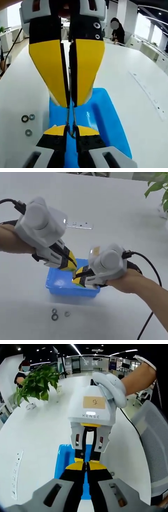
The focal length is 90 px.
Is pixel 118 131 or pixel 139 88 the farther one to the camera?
pixel 139 88

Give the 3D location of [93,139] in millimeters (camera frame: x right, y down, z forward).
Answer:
(11, 52, 72)

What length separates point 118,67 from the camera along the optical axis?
1.326 ft

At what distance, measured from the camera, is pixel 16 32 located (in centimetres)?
246.2

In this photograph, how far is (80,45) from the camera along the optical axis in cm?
5.1

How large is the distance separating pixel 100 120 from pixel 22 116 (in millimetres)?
181

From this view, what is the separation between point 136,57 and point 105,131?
2.178ft

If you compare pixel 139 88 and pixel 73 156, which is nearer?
pixel 73 156

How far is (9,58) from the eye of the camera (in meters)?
0.708

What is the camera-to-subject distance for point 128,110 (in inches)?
8.85

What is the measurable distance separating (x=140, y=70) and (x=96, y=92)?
0.409 m

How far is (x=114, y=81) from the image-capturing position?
31.6cm

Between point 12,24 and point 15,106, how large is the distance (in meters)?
4.914

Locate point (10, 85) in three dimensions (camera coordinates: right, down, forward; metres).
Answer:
(-0.243, 0.005, 0.219)

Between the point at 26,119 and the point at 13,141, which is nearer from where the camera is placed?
the point at 13,141

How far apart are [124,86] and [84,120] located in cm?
19.9

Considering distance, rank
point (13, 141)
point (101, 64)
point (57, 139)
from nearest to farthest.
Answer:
point (57, 139), point (13, 141), point (101, 64)

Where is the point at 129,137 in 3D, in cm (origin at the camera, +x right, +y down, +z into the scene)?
(11.4, 12.6, 16.4)

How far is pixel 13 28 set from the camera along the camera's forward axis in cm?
259.0

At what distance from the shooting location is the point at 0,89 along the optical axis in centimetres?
19.5

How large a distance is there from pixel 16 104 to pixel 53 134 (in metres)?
0.180

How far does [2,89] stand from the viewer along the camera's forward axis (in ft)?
0.656

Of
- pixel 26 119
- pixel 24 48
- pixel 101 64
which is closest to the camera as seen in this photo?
pixel 26 119
